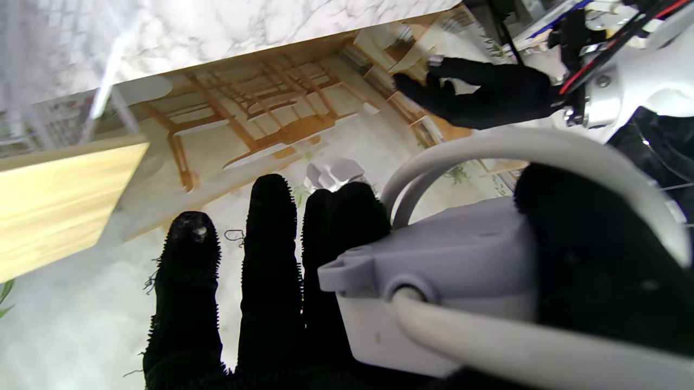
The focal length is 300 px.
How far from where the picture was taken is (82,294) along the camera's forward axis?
486mm

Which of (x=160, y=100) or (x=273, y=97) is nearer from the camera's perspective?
(x=160, y=100)

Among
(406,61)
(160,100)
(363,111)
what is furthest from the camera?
(406,61)

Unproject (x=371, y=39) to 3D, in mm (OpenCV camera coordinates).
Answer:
(124, -612, 1142)

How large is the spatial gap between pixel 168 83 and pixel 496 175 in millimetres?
1052

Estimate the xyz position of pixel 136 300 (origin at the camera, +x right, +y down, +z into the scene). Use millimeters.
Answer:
(-351, 178, 509)

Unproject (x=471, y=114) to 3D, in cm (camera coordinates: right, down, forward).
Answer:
(15.4, -9.9, 34.6)

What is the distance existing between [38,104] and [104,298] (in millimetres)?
317

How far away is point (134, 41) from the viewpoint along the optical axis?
348mm

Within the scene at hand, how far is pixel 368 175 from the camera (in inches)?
30.89

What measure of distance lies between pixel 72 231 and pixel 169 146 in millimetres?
416

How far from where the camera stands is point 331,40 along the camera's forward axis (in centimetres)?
104.0

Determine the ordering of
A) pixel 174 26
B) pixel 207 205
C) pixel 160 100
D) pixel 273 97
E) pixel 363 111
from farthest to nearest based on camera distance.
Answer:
1. pixel 363 111
2. pixel 273 97
3. pixel 160 100
4. pixel 207 205
5. pixel 174 26

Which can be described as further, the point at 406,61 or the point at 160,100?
the point at 406,61

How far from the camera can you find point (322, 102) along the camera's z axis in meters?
0.856

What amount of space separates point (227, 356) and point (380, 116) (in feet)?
2.406

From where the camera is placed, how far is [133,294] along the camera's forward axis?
511mm

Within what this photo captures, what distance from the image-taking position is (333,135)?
80.6 cm

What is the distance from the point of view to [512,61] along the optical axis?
46.59 inches

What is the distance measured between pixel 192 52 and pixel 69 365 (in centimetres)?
51.3

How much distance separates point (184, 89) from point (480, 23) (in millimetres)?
1193

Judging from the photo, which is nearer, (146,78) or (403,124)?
(146,78)

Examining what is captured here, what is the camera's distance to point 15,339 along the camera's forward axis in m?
0.439
